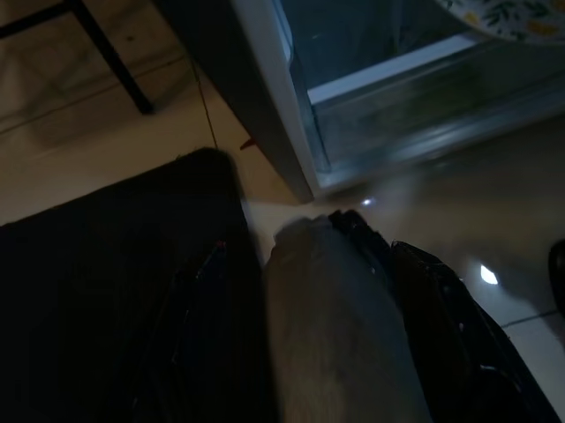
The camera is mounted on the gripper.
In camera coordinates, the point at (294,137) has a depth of 21 cm.
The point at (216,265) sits 10 cm from the camera.
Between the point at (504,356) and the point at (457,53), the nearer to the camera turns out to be the point at (504,356).
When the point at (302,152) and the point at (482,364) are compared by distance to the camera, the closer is the point at (482,364).
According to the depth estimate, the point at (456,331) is 7 cm from the camera.
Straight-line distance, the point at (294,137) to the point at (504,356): 16 cm.
